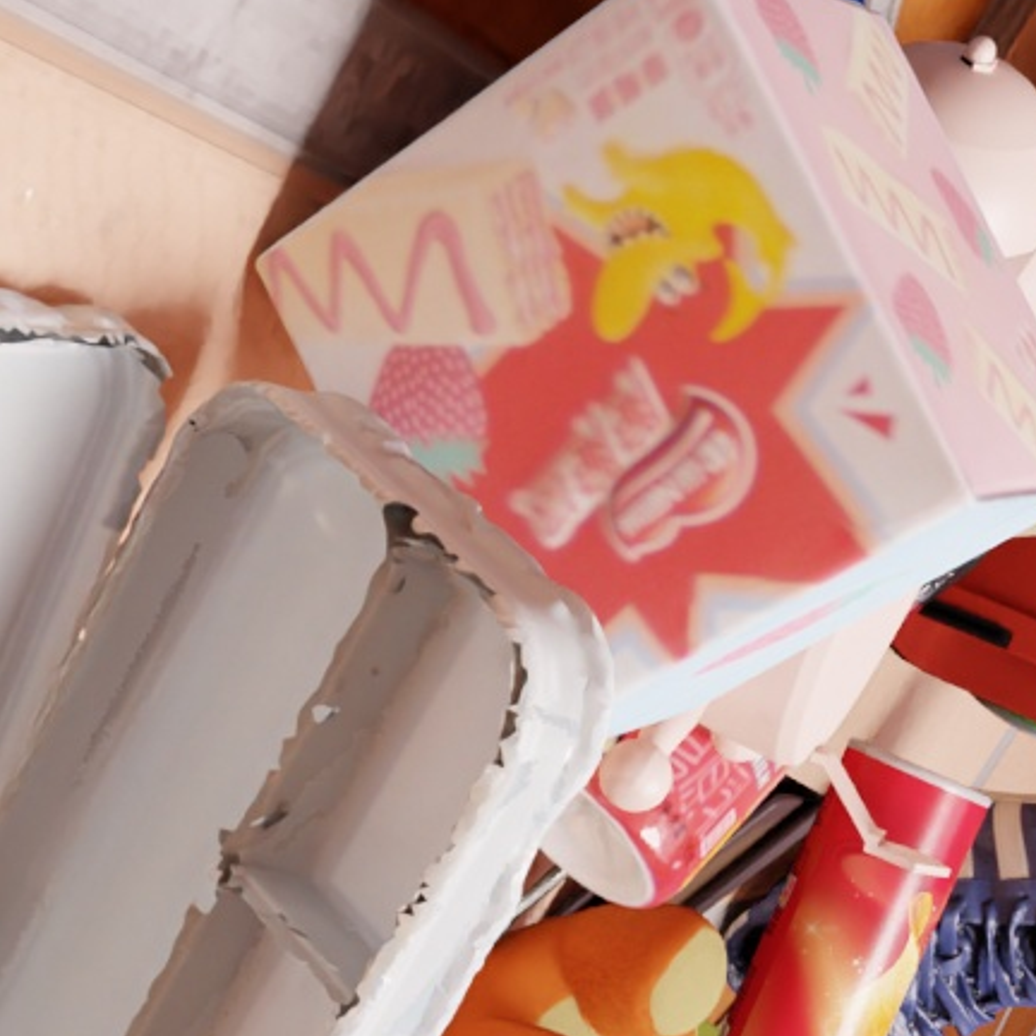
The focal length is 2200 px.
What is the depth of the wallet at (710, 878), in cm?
72.8
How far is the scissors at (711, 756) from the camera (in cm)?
66.8
